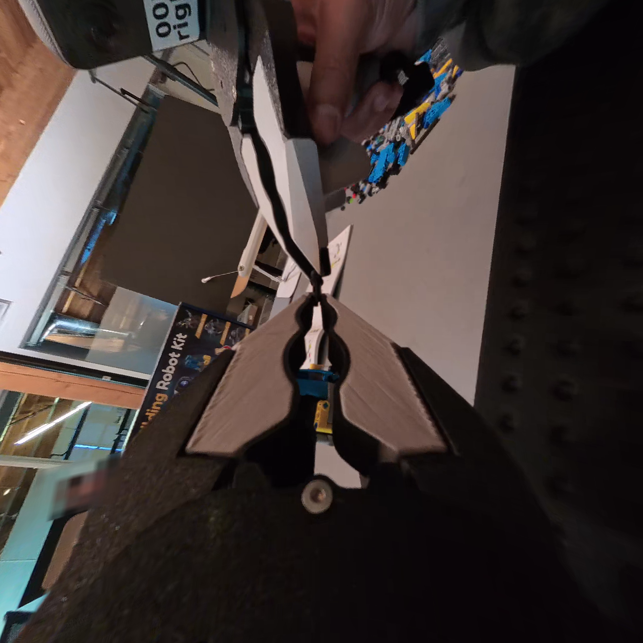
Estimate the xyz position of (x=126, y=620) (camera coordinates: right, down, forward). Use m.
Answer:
(-0.027, 0.042, 0.038)

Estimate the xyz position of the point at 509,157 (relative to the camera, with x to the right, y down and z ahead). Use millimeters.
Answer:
(144, -125, 207)

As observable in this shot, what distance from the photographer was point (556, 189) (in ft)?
0.544

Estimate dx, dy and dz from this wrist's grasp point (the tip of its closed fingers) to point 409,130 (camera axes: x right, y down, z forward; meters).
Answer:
(0.128, -0.262, 0.238)

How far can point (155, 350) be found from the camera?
3885 millimetres

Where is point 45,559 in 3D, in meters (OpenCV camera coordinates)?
(-1.387, 1.198, 1.356)

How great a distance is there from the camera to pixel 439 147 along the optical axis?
1.049 ft

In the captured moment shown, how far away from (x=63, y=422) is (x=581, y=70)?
5.478 m

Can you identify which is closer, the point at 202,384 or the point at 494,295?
the point at 202,384

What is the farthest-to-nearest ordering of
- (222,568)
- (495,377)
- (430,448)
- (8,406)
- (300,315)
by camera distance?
1. (8,406)
2. (495,377)
3. (300,315)
4. (430,448)
5. (222,568)

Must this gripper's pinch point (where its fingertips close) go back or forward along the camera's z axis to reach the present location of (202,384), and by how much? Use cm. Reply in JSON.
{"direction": "back", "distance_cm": 7.2}

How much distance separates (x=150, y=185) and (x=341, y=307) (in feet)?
2.241

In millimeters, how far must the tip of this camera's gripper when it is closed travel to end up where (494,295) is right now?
120

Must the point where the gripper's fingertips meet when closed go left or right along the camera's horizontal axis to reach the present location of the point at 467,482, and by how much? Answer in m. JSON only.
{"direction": "right", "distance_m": 0.031}

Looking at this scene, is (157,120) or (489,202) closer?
(489,202)

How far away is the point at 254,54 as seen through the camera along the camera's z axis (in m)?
0.127

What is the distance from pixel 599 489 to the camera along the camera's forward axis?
111 millimetres

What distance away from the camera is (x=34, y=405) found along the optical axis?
3520 mm

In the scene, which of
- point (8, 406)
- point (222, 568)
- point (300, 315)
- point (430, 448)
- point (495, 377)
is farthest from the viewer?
point (8, 406)

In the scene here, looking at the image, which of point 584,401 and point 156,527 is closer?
point 156,527

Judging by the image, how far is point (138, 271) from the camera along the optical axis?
1.947 feet

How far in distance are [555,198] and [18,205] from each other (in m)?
4.644

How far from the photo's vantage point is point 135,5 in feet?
0.425

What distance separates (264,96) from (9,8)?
16.505ft

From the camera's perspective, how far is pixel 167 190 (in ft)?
1.967

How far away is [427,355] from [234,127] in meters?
0.225

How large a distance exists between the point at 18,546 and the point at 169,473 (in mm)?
5259
